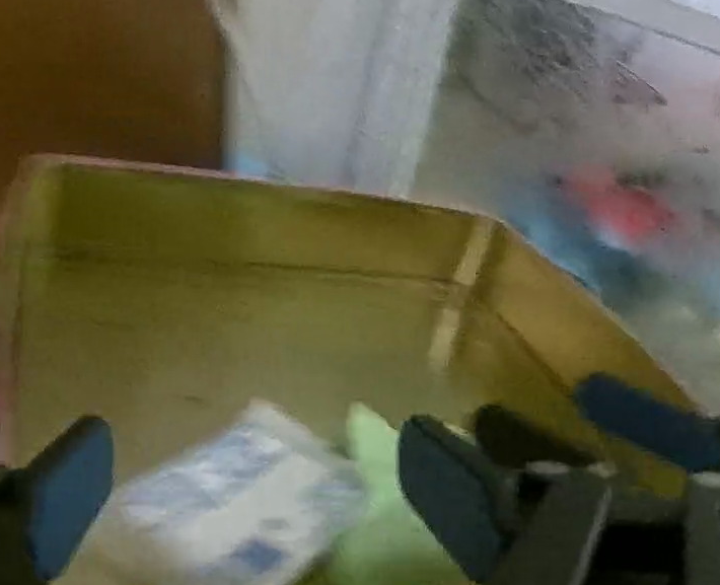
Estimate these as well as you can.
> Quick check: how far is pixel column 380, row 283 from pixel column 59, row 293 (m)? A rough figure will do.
0.21 m
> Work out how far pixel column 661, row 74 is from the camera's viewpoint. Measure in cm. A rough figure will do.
49 cm
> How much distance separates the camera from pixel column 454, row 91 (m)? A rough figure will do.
0.62 m
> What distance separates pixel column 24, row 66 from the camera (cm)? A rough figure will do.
42 cm
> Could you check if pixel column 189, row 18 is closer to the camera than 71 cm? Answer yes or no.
Yes
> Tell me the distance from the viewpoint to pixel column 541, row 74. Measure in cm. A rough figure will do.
56 cm
